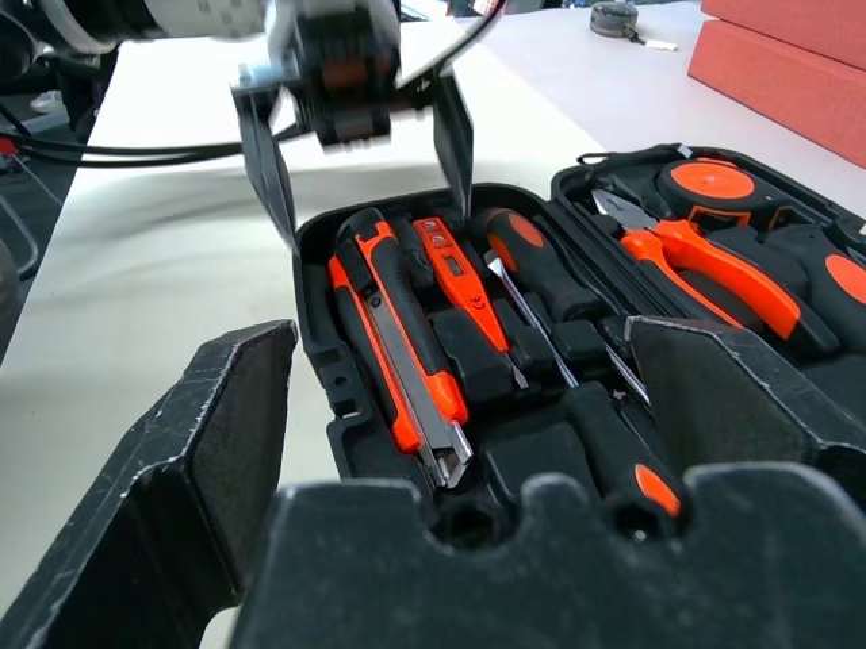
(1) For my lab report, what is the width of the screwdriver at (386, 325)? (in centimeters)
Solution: 3.1
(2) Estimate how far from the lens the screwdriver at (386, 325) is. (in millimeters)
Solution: 230
